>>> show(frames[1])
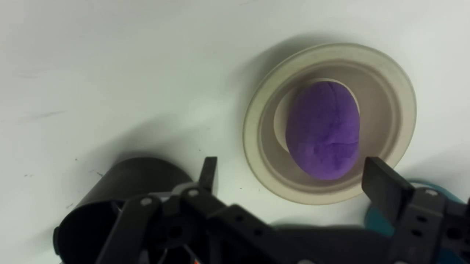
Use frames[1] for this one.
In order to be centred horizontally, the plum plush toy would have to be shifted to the left.
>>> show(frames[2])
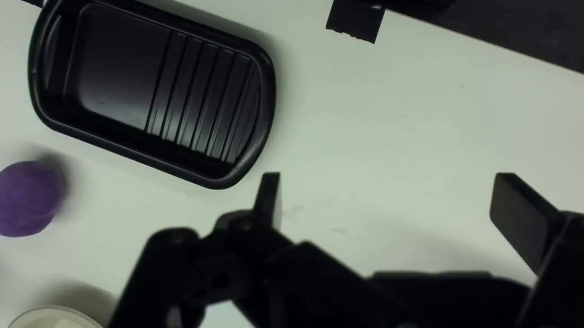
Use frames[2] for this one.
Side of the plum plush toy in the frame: left.
